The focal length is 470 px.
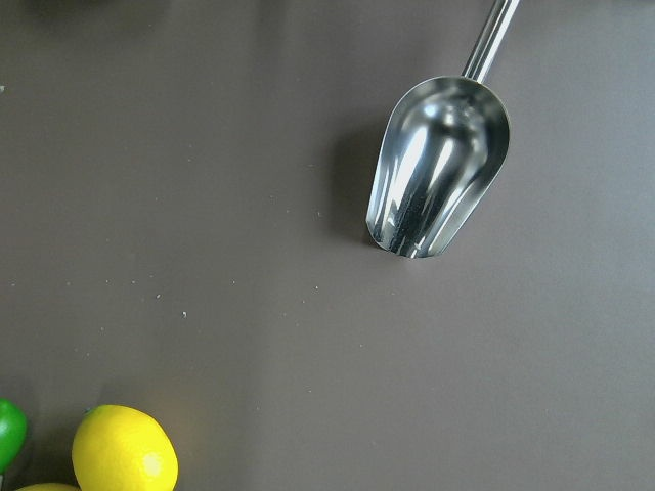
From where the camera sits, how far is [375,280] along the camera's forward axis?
0.408 meters

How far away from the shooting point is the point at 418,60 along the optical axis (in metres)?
0.423

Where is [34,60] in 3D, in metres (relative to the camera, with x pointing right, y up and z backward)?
(-0.260, 0.162, -0.416)

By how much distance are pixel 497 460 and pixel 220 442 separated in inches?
9.22

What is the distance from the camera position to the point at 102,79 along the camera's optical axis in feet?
1.366

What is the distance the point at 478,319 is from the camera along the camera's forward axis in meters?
0.408

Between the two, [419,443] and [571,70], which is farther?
[571,70]

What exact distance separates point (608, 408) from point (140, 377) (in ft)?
1.310

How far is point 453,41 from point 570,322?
269mm

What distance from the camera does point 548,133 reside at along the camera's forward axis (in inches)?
16.57

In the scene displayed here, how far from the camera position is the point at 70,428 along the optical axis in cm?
39.4

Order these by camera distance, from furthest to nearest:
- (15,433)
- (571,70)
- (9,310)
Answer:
(571,70) → (9,310) → (15,433)

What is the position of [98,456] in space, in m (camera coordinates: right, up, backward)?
(-0.162, -0.150, -0.332)

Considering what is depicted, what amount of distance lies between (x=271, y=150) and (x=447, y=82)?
0.157m

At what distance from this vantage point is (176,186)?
411 millimetres

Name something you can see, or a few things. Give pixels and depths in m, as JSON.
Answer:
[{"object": "steel scoop", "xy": [435, 169], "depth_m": 0.397}]

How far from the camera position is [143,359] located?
0.400 meters
